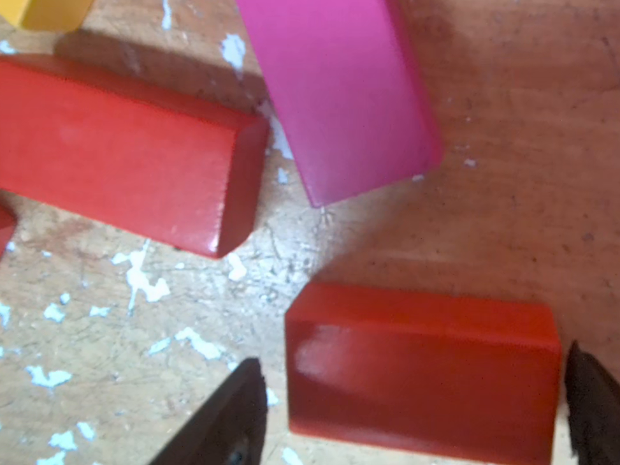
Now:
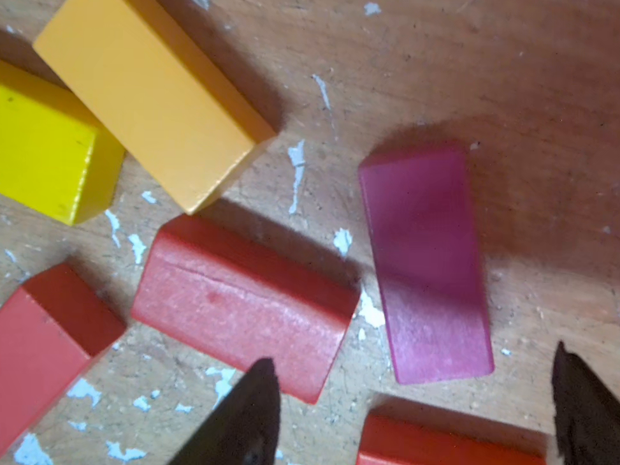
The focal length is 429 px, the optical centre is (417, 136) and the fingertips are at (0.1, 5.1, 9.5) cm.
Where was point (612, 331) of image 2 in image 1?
[614, 102]
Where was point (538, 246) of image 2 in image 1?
out of view
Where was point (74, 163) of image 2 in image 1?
out of view
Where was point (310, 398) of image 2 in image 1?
[213, 254]
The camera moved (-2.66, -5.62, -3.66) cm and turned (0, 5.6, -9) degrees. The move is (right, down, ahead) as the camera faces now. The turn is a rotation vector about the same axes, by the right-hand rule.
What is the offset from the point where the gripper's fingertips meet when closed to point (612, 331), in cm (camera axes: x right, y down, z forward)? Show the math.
Match in image 1: (614, 102)
Lens distortion: small
Without the rotation = (614, 102) rotated by (0, -5.6, 9) degrees = (568, 130)
Parallax in y = 130 - 331 = -201 px
Pixels from centre = 130 - 136 = -6 px
Depth = (focal length * move down - pixels from centre * move ahead) / parallax = (429 * (-5.62) - (-6) * (-3.66)) / (-201) = (-2410.98 - 21.96) / (-201) = -2432.94 / (-201) = 12.1 cm
Right of the camera ~ 5.5 cm
Down from the camera ~ 5.1 cm
Offset = (right, down, depth) - fingertips = (5.5, 5.1, 12.1) - (0.1, 5.1, 9.5) = (5.4, 0.0, 2.6) cm
Would closing now pinch that exact spot? no
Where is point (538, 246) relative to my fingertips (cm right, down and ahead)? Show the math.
Match in image 1: out of view, so can't triangulate
Depth ~ 12.9 cm
Right of the camera ~ 3.6 cm
Down from the camera ~ 3.1 cm
Offset = (right, down, depth) - fingertips = (3.6, 3.1, 12.9) - (0.1, 5.1, 9.5) = (3.5, -2.0, 3.4) cm
Would closing now pinch that exact spot? no
